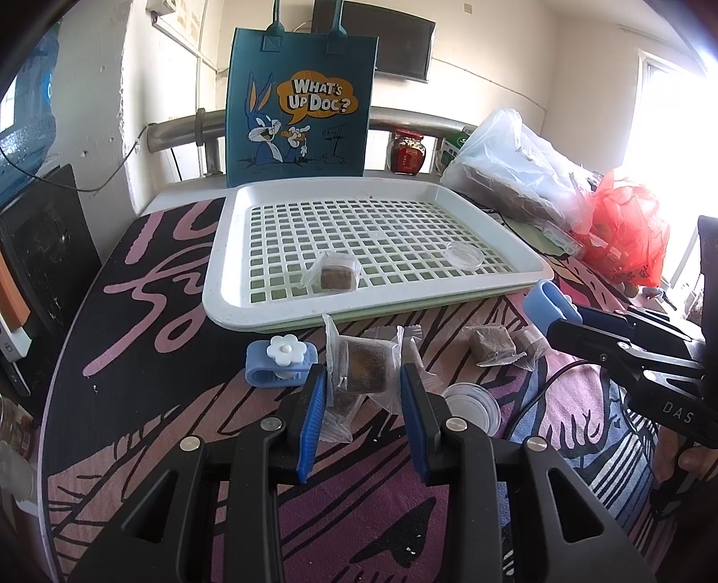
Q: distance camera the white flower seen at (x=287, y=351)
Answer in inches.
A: 5.7 inches
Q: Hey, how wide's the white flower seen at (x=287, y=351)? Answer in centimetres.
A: 2.3 centimetres
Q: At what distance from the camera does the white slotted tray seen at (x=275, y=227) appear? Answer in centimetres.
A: 27.8 centimetres
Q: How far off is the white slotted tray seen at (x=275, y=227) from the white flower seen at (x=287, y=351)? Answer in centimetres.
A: 17.7 centimetres
